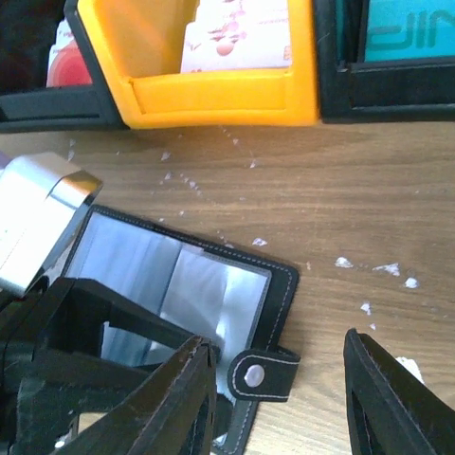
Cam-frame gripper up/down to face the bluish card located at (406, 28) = Up.
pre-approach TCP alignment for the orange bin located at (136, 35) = 8 cm left, 8 cm up.
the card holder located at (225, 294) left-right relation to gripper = Left.
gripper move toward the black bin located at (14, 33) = 19 cm left, 8 cm up, 23 cm forward.
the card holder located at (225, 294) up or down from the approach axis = Down.
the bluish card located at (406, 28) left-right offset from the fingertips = 7 cm right.
